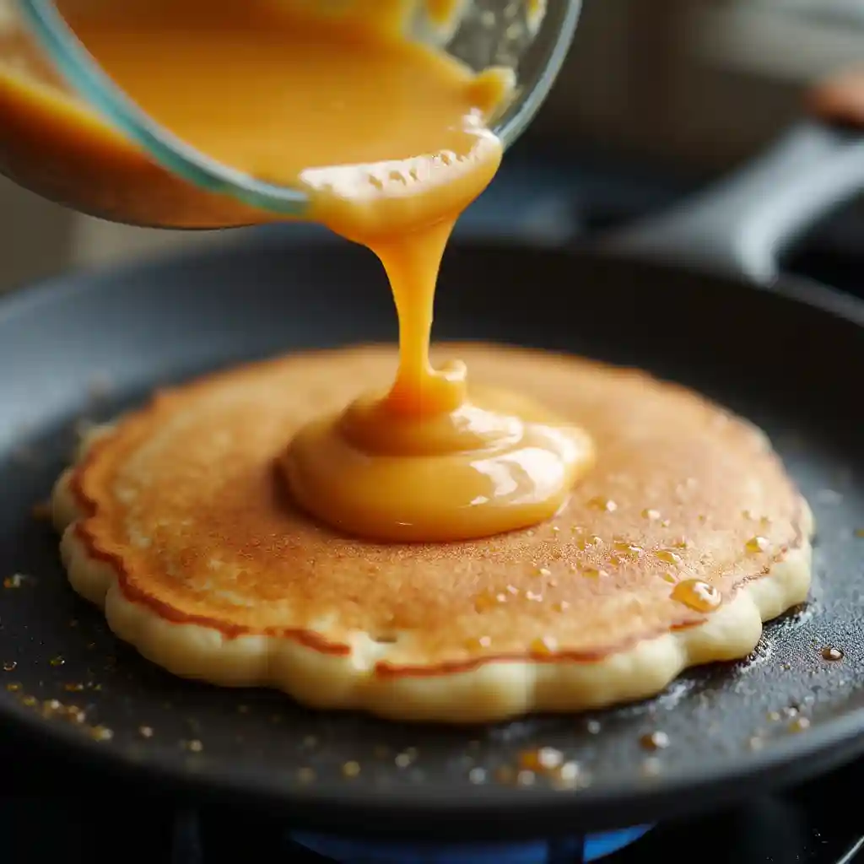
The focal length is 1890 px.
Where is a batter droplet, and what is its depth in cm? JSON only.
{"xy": [697, 596], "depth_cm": 33.7}
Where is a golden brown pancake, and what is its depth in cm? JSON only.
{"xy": [437, 604], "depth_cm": 33.4}
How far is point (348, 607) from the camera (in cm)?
33.5
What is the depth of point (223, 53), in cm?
34.8
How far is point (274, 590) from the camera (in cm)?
34.0
